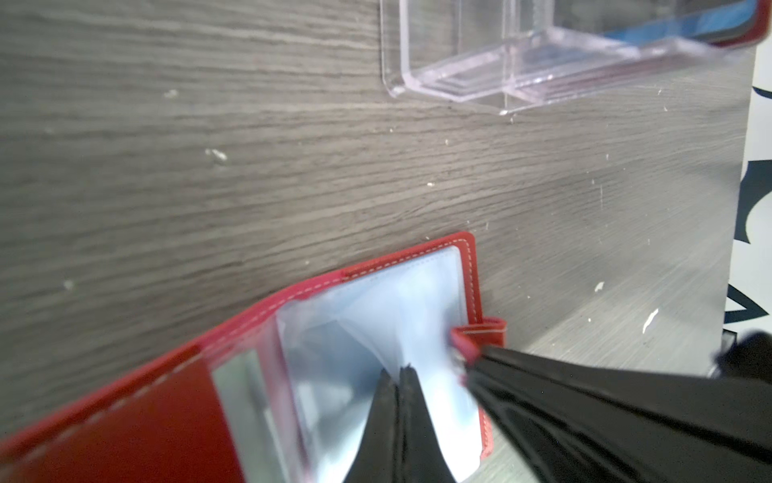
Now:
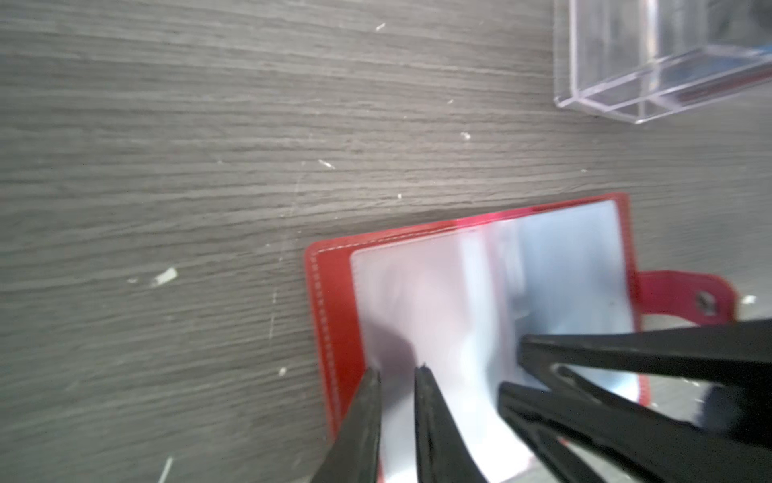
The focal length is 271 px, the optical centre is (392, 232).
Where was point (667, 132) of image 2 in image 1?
[536, 122]
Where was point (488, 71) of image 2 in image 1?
[256, 34]
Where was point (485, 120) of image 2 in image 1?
[257, 124]
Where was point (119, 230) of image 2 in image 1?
out of view
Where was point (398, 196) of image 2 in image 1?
[67, 284]
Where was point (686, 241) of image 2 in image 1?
[548, 245]
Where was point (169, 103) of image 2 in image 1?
out of view
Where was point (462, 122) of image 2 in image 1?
[207, 130]
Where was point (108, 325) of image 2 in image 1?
out of view
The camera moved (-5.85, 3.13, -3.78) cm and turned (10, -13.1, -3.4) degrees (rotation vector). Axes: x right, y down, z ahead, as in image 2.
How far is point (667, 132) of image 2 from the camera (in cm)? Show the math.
Match in image 1: (536, 122)
Lens distortion: small
Without the rotation = (536, 122) rotated by (-10, 13.1, 3.4) degrees = (623, 172)
Shift in x = 623 - 667 = -44 px
Pixels from centre = 623 - 392 = 231 px
Depth = (focal length × move right - pixels from centre × move ahead) / shift = (271 × (-5.85) - 231 × (-3.78)) / (-44) = (-1585.35 - (-873.18)) / (-44) = -712.17 / (-44) = 16.2 cm
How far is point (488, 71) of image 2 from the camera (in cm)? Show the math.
Match in image 1: (256, 34)
Lens distortion: small, but non-square pixels can throw off triangulation
Estimated depth ≈ 12.1 cm
